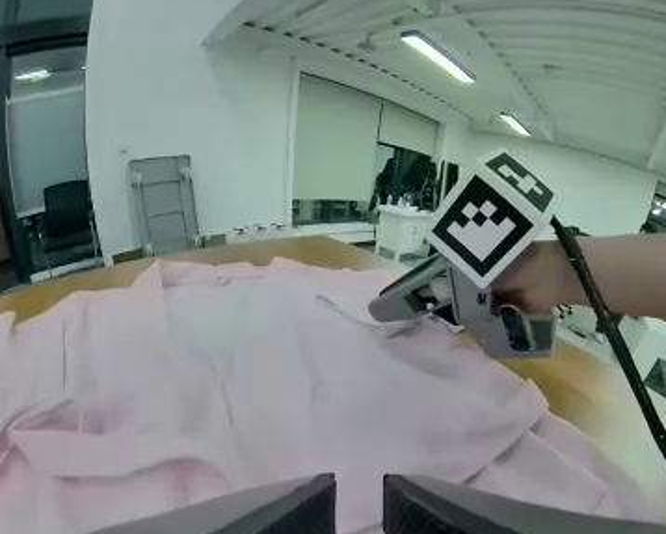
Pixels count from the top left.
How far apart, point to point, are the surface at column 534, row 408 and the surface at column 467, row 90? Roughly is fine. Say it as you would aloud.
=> Five hundred thirty-three centimetres.
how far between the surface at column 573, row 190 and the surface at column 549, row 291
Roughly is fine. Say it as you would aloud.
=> Six hundred thirty-one centimetres.
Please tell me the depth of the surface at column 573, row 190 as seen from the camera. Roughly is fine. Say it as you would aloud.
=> Four hundred forty-four centimetres.
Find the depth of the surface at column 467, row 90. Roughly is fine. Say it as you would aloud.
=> Four hundred eleven centimetres.
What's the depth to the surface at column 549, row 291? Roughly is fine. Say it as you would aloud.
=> Nineteen centimetres.
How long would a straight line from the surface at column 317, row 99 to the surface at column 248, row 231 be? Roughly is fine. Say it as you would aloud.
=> Two hundred seventeen centimetres.
